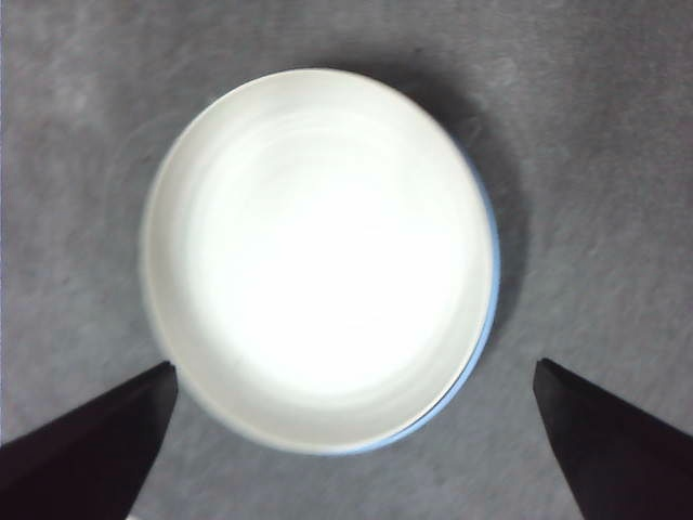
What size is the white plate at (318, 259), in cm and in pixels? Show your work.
Physical size ≈ 21.5 cm
Edge pixels: (218, 101), (420, 423)
Size in the image = √((420 − 218)² + (423 − 101)²) = 380 px
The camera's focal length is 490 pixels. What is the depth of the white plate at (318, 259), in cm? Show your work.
Depth = focal length × physical size / size in the image = 490 × 21.5 / 380 = 27.7 cm
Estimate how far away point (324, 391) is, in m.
0.290
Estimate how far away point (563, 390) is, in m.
0.105
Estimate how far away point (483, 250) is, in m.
0.241
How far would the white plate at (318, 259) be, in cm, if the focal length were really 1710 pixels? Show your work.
Depth = focal length × physical size / size in the image = 1710 × 21.5 / 380 = 96.8 cm
